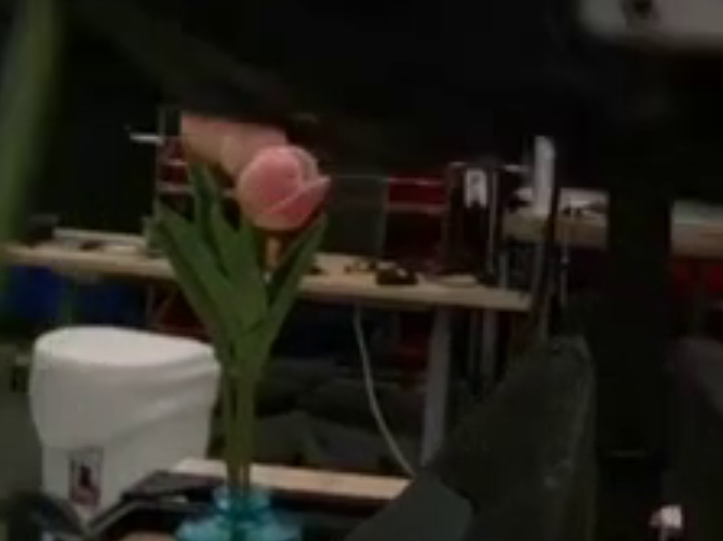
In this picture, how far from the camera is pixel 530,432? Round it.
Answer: I'd say 8 cm.
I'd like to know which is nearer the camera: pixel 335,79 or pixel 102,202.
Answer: The nearer one is pixel 335,79.
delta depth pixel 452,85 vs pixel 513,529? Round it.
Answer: About 11 cm.
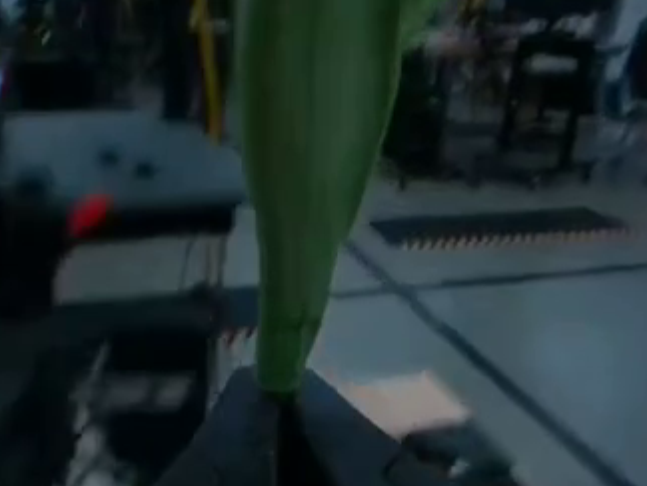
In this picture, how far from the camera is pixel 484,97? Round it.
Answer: I'd say 490 cm.
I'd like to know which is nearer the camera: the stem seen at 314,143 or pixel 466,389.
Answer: The nearer one is the stem seen at 314,143.
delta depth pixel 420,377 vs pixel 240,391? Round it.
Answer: About 57 cm.
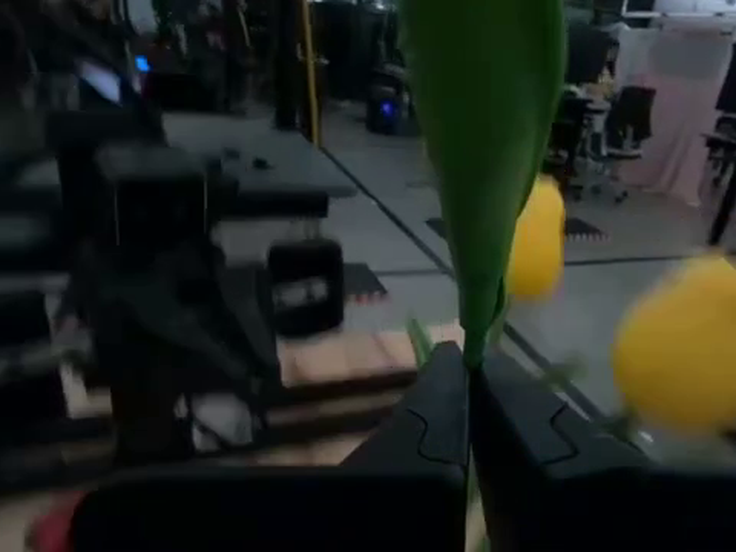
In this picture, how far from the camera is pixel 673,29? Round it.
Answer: I'd say 437 cm.
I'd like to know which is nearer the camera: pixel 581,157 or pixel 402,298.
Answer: The nearer one is pixel 402,298.
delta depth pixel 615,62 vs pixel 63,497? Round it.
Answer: About 419 cm.
